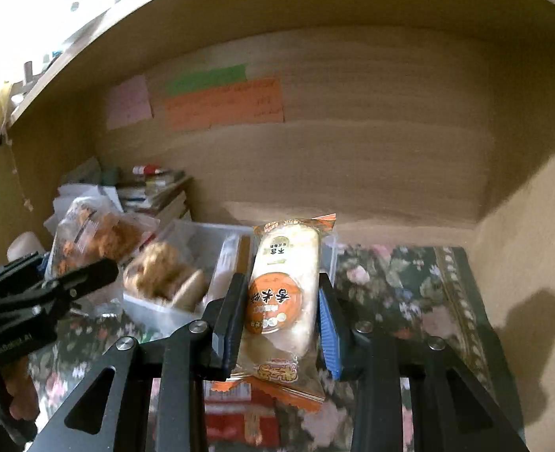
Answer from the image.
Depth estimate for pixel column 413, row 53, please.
about 209mm

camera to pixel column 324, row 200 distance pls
about 368mm

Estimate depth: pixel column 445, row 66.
about 202mm

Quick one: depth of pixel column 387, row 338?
about 66mm

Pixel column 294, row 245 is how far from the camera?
about 114mm

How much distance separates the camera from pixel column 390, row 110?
about 264mm

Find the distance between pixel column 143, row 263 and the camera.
about 257mm

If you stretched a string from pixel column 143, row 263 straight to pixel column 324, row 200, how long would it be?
about 269mm

